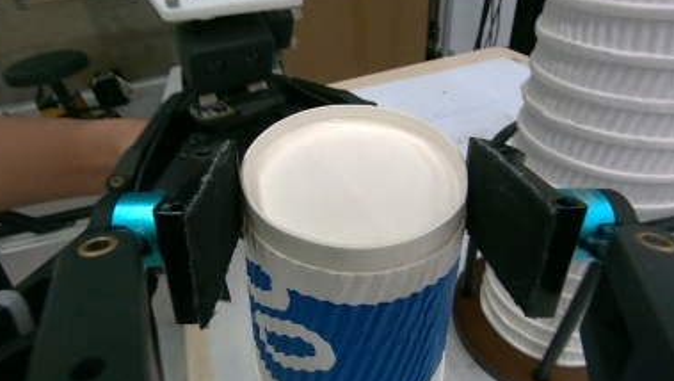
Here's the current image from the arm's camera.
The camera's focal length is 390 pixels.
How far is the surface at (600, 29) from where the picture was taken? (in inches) 5
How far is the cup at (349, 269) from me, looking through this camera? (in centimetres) 8
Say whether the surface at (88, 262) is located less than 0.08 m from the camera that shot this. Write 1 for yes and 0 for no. 1
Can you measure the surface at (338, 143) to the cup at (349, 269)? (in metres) 0.04
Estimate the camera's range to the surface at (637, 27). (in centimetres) 12
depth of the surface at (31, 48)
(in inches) 81
